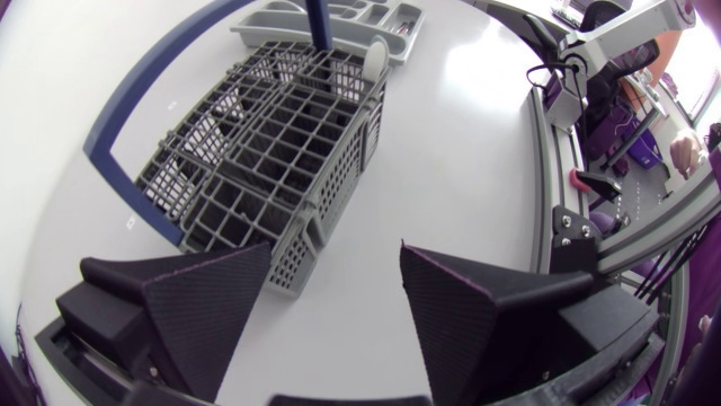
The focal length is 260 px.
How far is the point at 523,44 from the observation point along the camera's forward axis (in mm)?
519

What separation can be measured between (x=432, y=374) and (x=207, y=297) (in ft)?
0.243

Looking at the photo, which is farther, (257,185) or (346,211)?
(346,211)

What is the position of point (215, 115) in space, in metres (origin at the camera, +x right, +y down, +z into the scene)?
(-0.116, -0.059, 0.193)

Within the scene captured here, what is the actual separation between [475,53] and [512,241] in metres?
0.414

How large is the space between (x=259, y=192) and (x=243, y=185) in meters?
0.013

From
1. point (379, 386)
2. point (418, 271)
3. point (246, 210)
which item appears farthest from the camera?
point (379, 386)

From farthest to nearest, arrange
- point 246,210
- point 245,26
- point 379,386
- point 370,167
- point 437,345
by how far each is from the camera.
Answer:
point 245,26 > point 370,167 > point 379,386 > point 246,210 > point 437,345

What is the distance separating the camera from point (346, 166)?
0.215 meters

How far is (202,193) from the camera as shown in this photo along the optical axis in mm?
151

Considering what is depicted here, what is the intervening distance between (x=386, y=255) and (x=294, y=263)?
0.353ft

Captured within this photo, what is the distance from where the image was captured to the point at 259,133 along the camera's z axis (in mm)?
176

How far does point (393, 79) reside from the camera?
1.284 feet

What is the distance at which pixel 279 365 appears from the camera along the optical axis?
19.4 centimetres

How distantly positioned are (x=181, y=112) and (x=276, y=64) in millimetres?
263

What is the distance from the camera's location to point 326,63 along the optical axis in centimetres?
22.2

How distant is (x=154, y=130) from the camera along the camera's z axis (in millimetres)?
347

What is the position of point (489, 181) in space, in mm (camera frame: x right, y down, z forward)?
(181, -4, 297)

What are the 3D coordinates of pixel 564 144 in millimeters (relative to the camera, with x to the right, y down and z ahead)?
(328, -59, 285)

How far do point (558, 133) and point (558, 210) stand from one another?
15.2 cm

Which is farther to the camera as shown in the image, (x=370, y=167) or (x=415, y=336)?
(x=370, y=167)

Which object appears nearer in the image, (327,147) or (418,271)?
(418,271)

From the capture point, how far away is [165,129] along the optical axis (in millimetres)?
347
